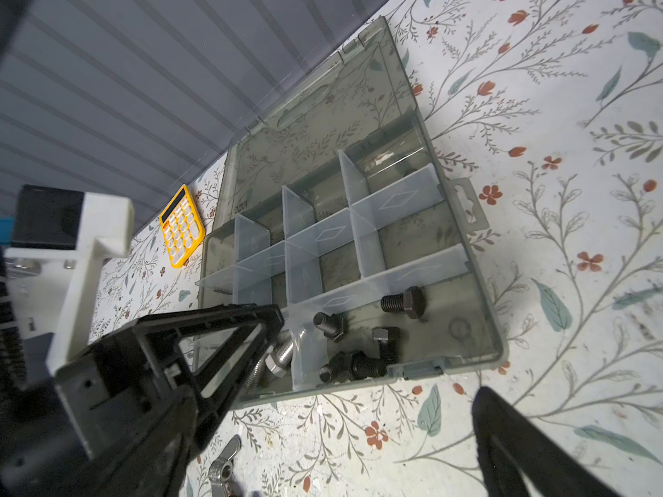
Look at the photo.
> Can you estimate how far point (238, 457) is from point (326, 159)?
[1] 13.0 in
[2] 40.6 in
[3] 7.4 in
[4] 23.0 in
1
> Tell me if point (326, 159) is nearer to the camera than 7 in.
[1] Yes
[2] No
2
> What margin of depth does point (373, 473) have over point (550, 379)?
[1] 1.0 in
[2] 1.7 in
2
> How much distance lies between point (484, 366) and point (373, 473), point to point?
[1] 5.1 in
[2] 9.6 in
[3] 18.0 in
[4] 33.9 in
1
